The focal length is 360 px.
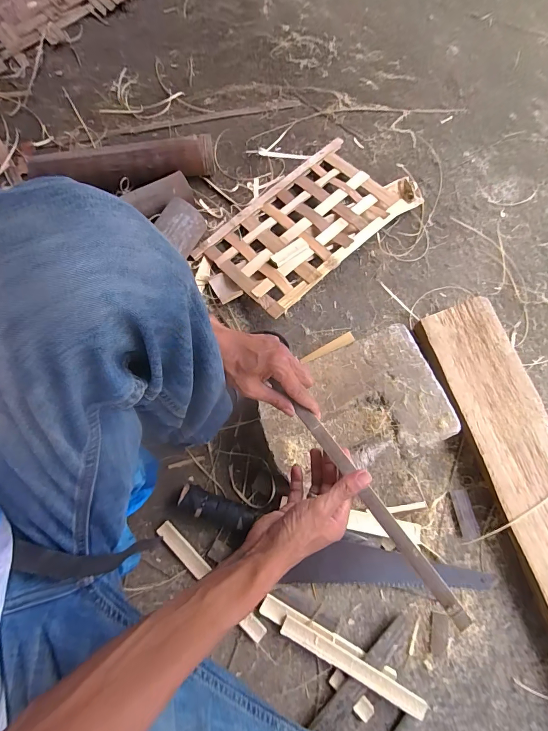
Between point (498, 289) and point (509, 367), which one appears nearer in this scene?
point (509, 367)

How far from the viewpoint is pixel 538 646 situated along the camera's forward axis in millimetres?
555

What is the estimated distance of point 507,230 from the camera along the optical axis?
0.729 m

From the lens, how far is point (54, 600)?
35.1cm

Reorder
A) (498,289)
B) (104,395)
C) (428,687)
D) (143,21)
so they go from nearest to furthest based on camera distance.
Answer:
(104,395) < (428,687) < (498,289) < (143,21)

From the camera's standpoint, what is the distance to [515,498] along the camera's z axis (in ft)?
1.837

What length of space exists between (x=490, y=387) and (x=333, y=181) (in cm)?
49.9

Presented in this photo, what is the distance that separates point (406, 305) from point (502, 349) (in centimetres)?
18.0

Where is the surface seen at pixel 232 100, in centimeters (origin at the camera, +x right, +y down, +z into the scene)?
(-9.2, -59.0, 79.4)

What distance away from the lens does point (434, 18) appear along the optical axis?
32.73 inches

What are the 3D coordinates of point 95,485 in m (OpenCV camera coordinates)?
(-0.142, 0.096, 0.284)

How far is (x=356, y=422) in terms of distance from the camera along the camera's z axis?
1.830ft

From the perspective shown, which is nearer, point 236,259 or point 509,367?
point 509,367

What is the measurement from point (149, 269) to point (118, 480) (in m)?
0.195

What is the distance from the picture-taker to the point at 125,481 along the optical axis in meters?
0.313

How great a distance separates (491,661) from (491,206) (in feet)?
2.688

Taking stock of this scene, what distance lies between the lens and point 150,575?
57.3 cm

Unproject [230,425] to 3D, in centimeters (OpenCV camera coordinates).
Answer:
(-7.7, 10.6, 62.9)

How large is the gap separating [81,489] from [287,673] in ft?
1.591

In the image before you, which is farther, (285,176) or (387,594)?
(285,176)

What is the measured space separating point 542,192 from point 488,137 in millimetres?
163

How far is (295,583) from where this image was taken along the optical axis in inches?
22.31

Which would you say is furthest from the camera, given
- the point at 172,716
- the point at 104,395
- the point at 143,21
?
the point at 143,21
